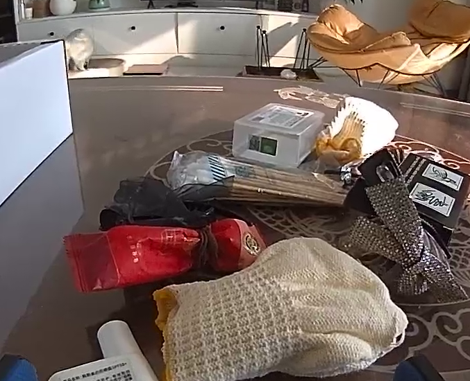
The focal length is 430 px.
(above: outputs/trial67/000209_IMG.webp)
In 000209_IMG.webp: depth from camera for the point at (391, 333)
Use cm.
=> It's about 17.3 cm away.
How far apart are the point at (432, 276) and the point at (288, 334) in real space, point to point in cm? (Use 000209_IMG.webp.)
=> Around 9.4 cm, point to point.
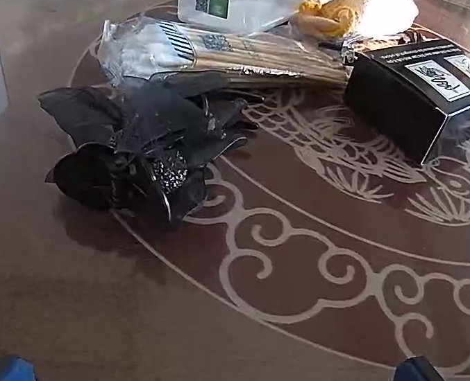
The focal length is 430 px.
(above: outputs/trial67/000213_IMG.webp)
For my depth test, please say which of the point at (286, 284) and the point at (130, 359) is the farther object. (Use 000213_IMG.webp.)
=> The point at (286, 284) is the farther one.
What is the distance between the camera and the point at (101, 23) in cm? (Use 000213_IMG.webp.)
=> Roughly 25.9 cm.
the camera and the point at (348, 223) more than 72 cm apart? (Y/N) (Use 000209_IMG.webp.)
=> N
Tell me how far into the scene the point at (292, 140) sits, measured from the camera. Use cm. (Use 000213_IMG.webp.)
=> Estimated at 19.7 cm.
